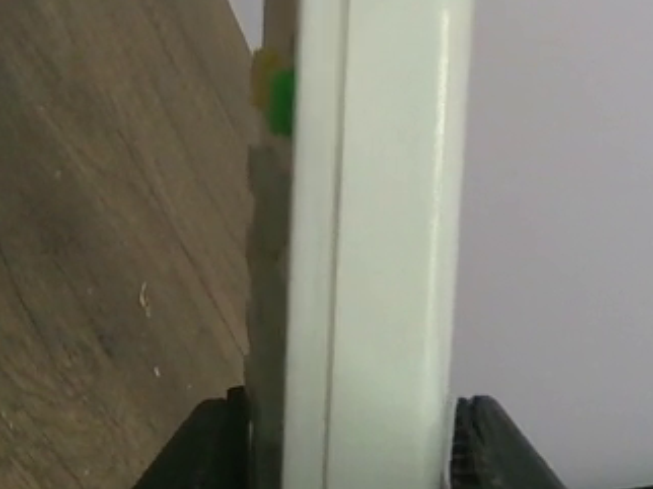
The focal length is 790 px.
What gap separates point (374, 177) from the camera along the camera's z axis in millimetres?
64

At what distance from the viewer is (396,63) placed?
0.202ft

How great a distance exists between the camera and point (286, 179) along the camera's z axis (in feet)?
0.216

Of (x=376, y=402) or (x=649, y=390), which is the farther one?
(x=649, y=390)

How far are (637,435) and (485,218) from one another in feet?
0.825

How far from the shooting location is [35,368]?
0.842 ft

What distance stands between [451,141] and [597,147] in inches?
19.41

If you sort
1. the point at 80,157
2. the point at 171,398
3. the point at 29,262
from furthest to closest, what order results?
the point at 171,398, the point at 80,157, the point at 29,262

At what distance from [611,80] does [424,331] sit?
474 mm

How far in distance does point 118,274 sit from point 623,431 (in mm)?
508

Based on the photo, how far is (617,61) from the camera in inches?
19.11

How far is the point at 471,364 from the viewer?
2.131ft

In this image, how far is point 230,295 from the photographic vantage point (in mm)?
390

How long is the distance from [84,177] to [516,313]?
402mm

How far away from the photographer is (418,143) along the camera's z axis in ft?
0.208

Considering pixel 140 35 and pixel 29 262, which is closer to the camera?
pixel 29 262

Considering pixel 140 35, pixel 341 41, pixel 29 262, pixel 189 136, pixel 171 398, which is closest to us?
pixel 341 41

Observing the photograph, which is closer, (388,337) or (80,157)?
(388,337)

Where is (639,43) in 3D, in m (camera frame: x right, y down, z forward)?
(0.197, -0.126, 0.476)

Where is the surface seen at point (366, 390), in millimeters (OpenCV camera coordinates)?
(3, 12, 68)

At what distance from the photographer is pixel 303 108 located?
0.204 ft

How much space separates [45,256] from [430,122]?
232 millimetres

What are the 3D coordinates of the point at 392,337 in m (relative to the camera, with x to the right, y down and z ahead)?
(0.006, 0.008, 0.067)
